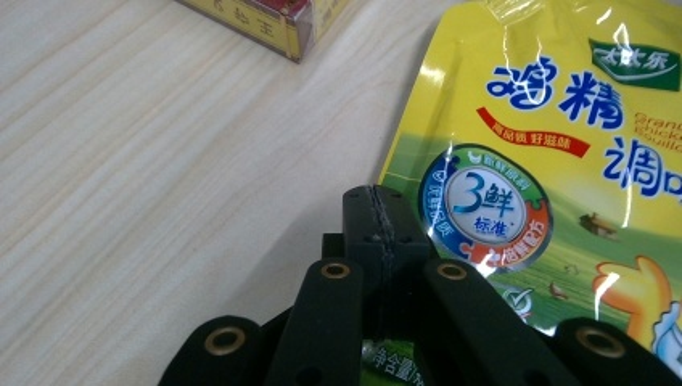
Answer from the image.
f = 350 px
Q: How long would a straight line from the spot at 163,174 to the spot at 188,256 be? Use cm. Number only.
A: 3.3
Q: Which of the two, the spot at 584,335 or the spot at 443,127, is further from the camera?
A: spot at 443,127
Q: Where along the depth axis is the spot at 505,248, counting from the camera? Use cm. Number only.
A: 11.6
Q: Tell me how far into the scene the spot at 632,213 sits, measured from the camera. Use cm. Number only.
A: 11.6
Q: what's the real distance the spot at 248,90 to the spot at 584,335
Use cm. Number only.
A: 13.1
